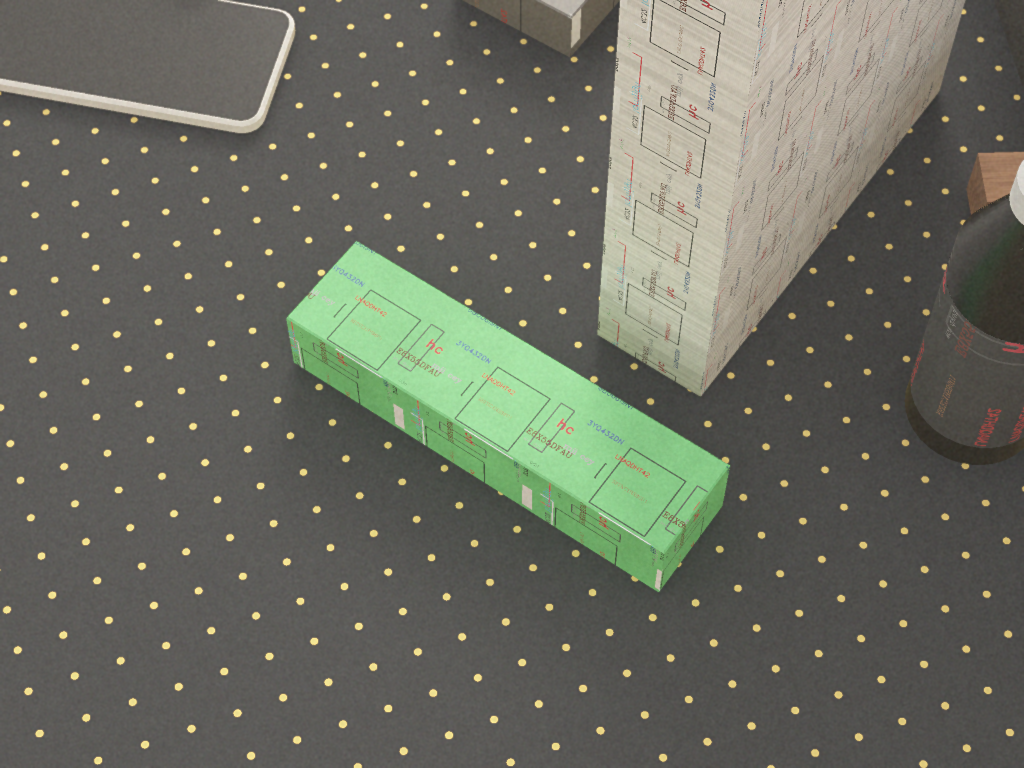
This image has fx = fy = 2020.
From this vantage point, how far off is point [599, 168]? A rough figure will do. 93 centimetres
Need depth of the box at [509, 414] from the camera. A rough figure will do. 82 centimetres
how far is point [605, 628] from point [599, 168] in real life
A rough figure will do. 23 centimetres
What's the camera's distance to point [813, 249]? A rough figure will do. 90 centimetres
Distance of point [605, 628] from the lens? A rough figure will do. 81 centimetres
What is the Euclidean distance between point [651, 450] and point [803, 563]? A rough figure will do. 8 centimetres
Please tell me the depth of point [803, 563] as seen from the camera. A rough figure will do. 82 centimetres
Give the 3D distance separating the box at [509, 414] and point [813, 249]. A rough figure will do. 17 centimetres
